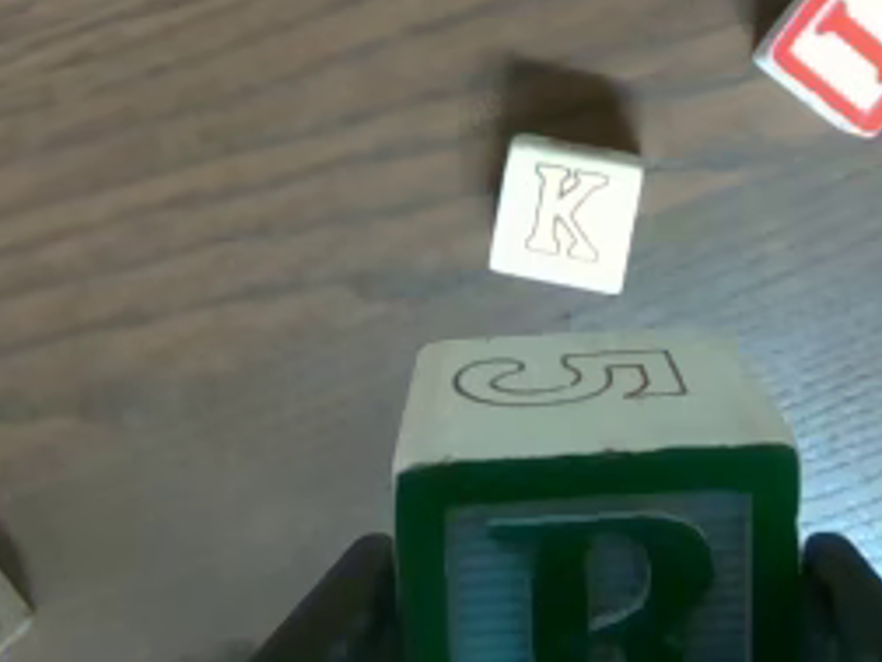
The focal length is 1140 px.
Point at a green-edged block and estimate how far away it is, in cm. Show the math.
Location: (596, 446)
Edge pixels: (399, 573), (797, 555)
Size in the image = √((797 − 399)² + (573 − 555)²) = 398 px
Physical size ≈ 2.8 cm
Depth = focal length × physical size / size in the image = 1140 × 2.8 / 398 = 8.0 cm
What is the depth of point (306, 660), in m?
0.073
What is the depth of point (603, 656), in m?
0.081
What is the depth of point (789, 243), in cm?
28.1
